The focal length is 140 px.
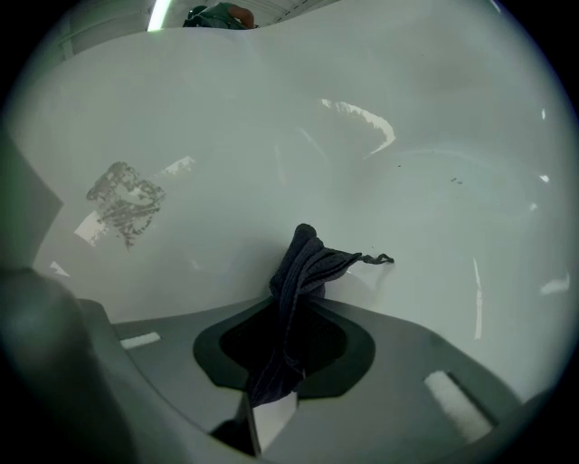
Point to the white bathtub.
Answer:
(434,136)

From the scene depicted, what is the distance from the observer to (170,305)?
83 mm

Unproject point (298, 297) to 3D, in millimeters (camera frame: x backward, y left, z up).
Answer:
(-92, -6, -48)

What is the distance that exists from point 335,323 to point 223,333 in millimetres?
56

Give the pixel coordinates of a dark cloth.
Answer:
[306,262]

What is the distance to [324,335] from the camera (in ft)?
0.215

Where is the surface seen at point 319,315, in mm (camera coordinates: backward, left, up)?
(-70, -17, -49)

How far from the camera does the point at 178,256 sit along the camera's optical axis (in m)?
0.094

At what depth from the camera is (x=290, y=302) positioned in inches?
3.59

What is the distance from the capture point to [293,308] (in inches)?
3.53

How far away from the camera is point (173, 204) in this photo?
9.4 cm

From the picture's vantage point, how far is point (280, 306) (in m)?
0.092

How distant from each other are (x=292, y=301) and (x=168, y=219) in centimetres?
11.8

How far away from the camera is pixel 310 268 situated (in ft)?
0.329
